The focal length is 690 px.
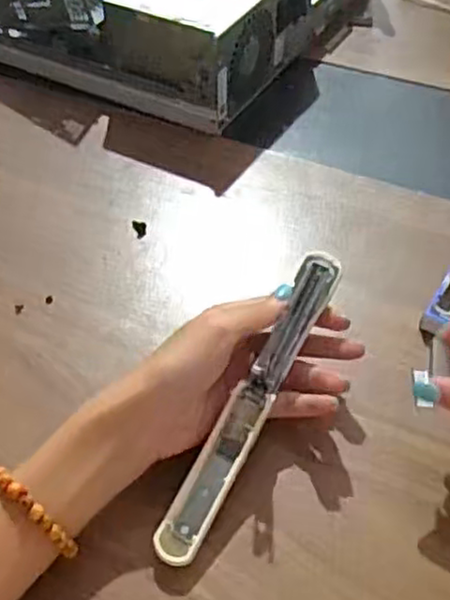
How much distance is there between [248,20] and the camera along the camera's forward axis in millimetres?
524

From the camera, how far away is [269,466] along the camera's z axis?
36.1 centimetres

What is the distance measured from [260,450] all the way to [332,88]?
0.371 m

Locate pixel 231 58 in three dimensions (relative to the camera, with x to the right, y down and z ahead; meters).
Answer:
(0.005, -0.186, 0.522)

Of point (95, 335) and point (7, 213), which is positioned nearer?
point (95, 335)

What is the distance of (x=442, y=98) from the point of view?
614 millimetres

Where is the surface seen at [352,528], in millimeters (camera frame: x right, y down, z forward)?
(62, 110, 342)

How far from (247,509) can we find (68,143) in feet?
1.099

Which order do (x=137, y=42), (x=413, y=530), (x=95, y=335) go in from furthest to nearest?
1. (x=137, y=42)
2. (x=95, y=335)
3. (x=413, y=530)

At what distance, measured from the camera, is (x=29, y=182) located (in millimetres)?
511

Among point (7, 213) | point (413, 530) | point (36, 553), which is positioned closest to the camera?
point (36, 553)

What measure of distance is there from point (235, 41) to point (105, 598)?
39.4 cm

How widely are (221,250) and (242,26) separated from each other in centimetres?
18.3

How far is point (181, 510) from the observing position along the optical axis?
33.6 centimetres

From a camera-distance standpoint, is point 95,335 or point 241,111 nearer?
point 95,335

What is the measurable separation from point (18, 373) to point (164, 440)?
0.397 ft

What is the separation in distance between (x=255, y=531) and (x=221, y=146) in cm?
31.1

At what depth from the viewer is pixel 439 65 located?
0.626 meters

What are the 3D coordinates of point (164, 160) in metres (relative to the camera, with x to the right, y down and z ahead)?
(-0.047, -0.109, 0.533)

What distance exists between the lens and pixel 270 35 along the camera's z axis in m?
0.569

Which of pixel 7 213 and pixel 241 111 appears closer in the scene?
pixel 7 213

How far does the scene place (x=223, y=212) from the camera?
19.39 inches

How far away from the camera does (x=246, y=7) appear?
0.523 meters
